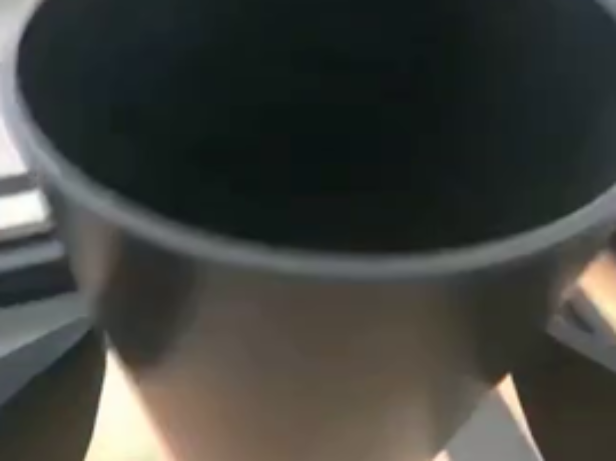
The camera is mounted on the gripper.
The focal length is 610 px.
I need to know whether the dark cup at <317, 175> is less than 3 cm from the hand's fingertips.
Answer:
no
